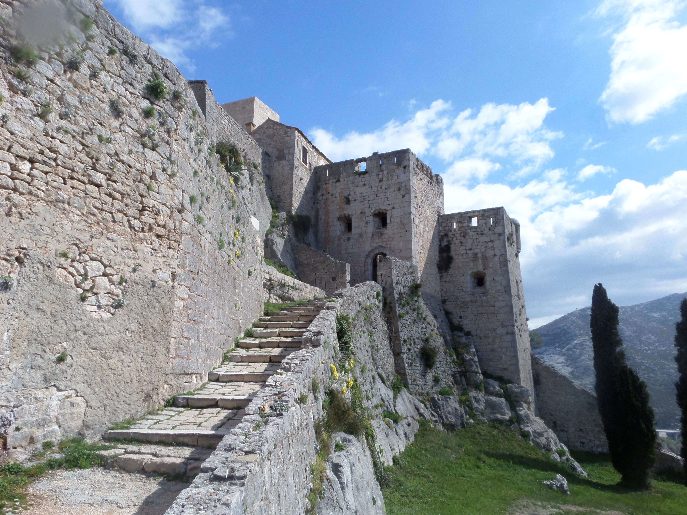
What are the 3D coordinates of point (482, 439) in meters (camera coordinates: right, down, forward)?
(5.27, 6.91, 16.95)

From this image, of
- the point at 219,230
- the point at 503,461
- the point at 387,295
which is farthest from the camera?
the point at 387,295

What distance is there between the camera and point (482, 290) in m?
23.1

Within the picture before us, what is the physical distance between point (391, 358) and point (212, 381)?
9879 millimetres

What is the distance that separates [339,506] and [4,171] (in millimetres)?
5790

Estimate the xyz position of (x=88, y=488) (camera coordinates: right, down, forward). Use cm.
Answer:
(-244, 221, 427)

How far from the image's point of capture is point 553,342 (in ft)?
215

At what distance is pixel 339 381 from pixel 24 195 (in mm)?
6321

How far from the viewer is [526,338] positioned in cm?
2386

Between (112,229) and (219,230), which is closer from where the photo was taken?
(112,229)

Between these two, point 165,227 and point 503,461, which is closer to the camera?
point 165,227

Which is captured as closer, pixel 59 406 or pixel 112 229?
pixel 59 406

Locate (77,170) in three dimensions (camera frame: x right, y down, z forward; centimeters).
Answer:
(-341, -111, 571)

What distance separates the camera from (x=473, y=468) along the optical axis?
14094 millimetres

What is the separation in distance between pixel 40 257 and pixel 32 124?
159 cm

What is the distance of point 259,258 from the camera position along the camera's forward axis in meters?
12.9

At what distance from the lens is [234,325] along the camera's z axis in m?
9.74

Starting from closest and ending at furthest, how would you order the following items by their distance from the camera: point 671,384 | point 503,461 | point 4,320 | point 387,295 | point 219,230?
point 4,320 → point 219,230 → point 503,461 → point 387,295 → point 671,384

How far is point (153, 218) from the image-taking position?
268 inches

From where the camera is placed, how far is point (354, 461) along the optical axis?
7156 mm

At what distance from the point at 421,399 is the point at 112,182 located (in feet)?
45.7

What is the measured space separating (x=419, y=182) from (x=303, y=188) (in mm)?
6314

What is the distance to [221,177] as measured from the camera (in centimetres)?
991
